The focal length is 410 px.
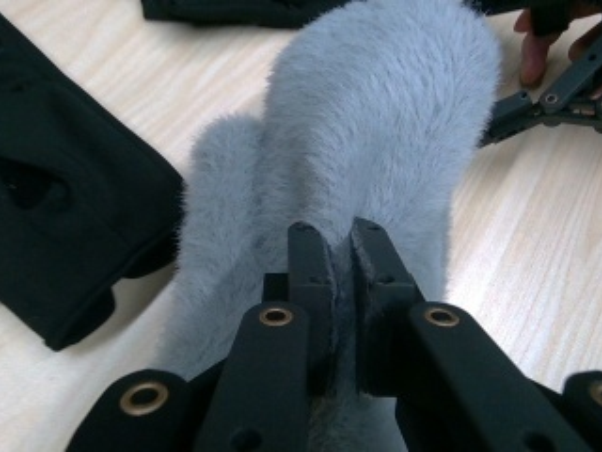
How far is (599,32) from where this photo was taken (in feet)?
0.62

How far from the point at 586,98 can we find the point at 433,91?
0.337ft

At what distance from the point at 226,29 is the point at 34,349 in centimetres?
20.1

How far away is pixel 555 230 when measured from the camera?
0.722 ft

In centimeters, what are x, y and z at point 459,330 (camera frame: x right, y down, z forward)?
(2.7, 1.8, 6.9)

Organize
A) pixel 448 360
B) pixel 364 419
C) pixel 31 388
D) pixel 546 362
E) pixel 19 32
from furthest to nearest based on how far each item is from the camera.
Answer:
pixel 19 32 → pixel 546 362 → pixel 31 388 → pixel 364 419 → pixel 448 360

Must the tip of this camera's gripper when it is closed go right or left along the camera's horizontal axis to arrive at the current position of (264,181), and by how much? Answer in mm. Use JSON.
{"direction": "left", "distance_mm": 22}

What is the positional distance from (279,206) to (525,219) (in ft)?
0.51

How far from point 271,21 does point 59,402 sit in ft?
0.75

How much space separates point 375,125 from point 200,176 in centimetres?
7.4

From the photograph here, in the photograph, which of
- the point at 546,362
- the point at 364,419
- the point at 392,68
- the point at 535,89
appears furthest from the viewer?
the point at 535,89

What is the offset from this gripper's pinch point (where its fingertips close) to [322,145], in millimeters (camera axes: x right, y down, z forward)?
(-2, -31, 7)

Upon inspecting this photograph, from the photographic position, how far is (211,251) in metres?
0.14

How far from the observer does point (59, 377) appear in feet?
0.52

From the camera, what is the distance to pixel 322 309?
0.08 meters

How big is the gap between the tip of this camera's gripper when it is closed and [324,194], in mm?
17

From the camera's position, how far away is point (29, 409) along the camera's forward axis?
15.3 cm

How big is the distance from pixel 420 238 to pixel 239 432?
0.09 meters

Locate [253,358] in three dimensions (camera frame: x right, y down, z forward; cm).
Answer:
(-0.7, 2.0, 6.2)

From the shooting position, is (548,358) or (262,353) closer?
(262,353)

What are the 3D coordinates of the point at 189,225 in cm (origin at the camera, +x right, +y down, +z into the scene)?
(-4.2, 0.0, 15.1)

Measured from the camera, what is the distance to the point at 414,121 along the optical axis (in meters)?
0.13

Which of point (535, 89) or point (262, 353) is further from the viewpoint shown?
point (535, 89)

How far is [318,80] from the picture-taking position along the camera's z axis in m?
0.13

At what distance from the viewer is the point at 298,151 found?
13.0 centimetres

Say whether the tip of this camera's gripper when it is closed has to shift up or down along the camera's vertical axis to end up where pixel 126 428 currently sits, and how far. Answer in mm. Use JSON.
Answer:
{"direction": "down", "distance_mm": 18}

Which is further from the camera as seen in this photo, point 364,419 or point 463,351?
point 364,419
